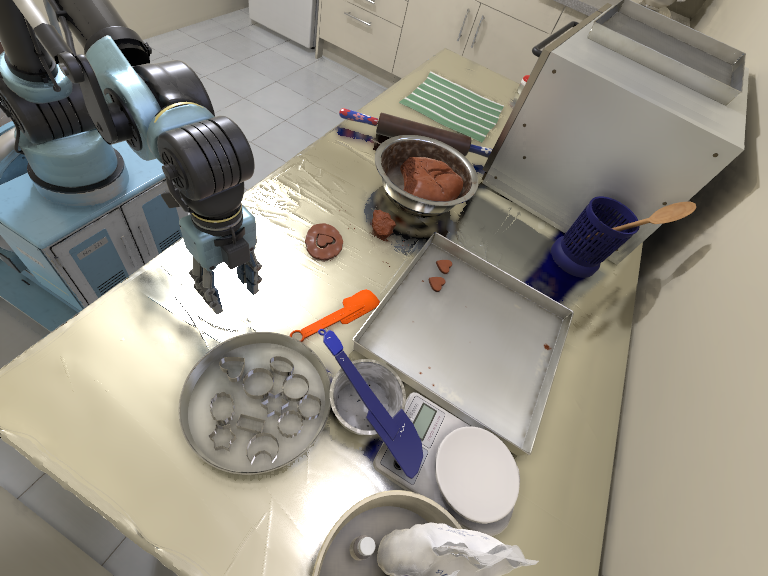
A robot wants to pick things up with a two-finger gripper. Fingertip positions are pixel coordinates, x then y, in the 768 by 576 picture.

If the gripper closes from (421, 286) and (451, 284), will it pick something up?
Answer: Yes

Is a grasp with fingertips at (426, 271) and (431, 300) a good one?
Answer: No

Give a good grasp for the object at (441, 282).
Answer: [[422, 278], [446, 291]]

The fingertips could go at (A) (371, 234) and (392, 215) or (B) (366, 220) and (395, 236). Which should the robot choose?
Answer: B

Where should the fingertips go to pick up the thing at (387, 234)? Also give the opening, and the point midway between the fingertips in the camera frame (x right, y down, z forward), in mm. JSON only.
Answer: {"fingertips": [[367, 220], [396, 234]], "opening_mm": 77, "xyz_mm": [-6, -142, 916]}

